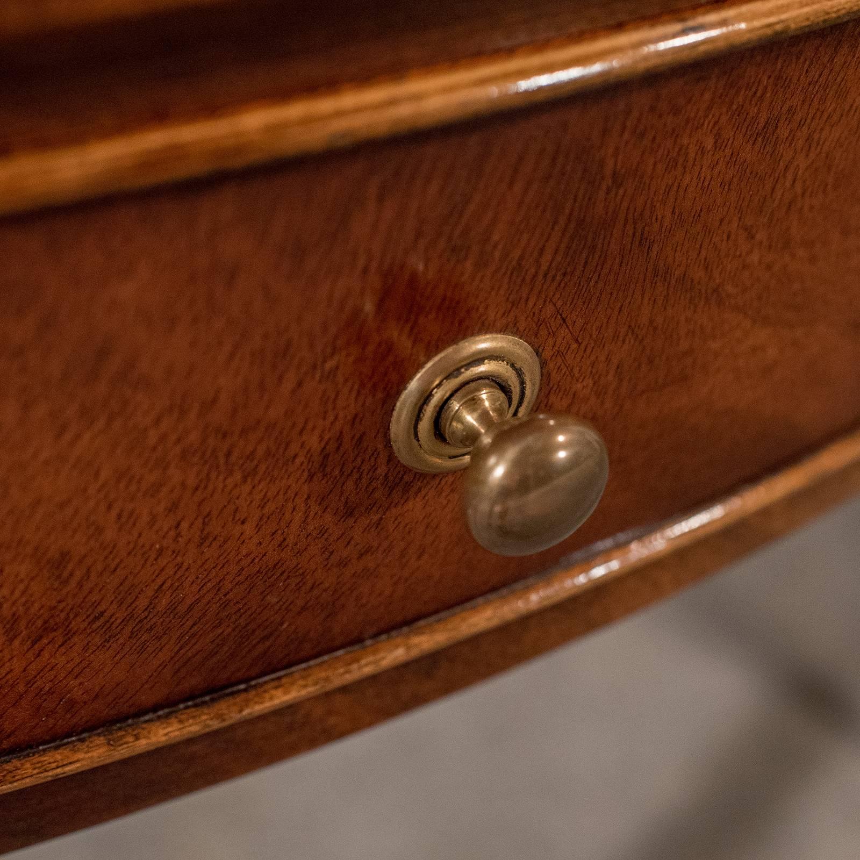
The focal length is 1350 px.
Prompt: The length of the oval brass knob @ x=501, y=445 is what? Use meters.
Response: 0.032

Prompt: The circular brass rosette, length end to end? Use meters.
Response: 0.025

